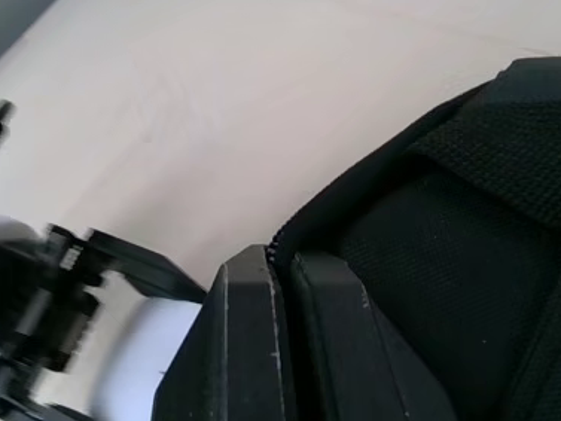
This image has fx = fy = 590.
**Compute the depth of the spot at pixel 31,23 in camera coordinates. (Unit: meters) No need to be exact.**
approximately 0.72m

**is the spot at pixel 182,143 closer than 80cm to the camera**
yes

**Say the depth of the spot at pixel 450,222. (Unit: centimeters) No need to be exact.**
approximately 11cm

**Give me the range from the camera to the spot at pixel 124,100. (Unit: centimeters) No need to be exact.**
approximately 46cm

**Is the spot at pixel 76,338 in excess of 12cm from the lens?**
yes

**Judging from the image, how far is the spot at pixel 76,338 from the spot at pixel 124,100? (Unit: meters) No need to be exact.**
approximately 0.26m

